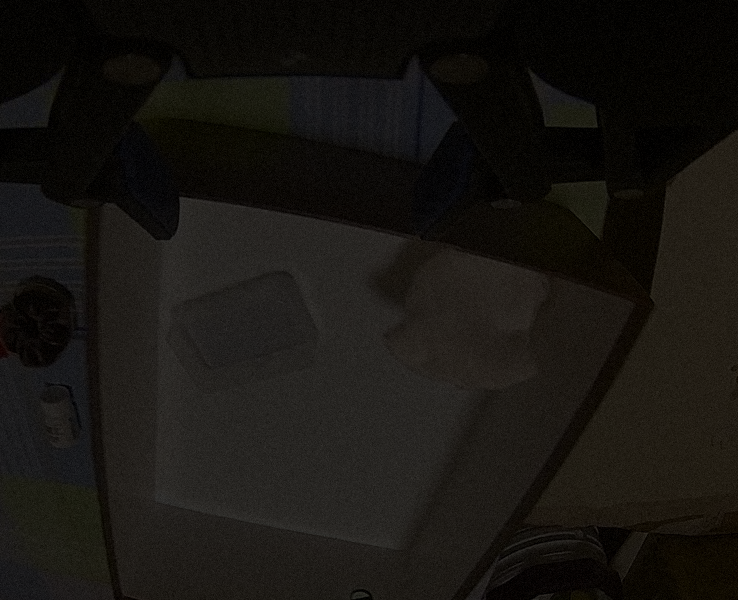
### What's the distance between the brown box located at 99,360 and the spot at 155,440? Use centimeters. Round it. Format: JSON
{"answer_cm": 19}

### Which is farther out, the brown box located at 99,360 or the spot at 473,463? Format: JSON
{"answer": "spot at 473,463"}

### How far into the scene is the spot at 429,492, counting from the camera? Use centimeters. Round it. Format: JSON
{"answer_cm": 44}

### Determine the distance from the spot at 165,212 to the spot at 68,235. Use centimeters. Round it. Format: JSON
{"answer_cm": 25}

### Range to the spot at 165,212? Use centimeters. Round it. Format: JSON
{"answer_cm": 13}

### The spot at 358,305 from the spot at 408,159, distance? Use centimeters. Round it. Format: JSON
{"answer_cm": 10}

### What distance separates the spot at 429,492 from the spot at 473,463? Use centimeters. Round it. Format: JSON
{"answer_cm": 7}

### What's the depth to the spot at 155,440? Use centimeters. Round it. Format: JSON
{"answer_cm": 41}

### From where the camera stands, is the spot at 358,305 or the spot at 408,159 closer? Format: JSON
{"answer": "spot at 408,159"}

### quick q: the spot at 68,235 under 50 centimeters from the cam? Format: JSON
{"answer": true}

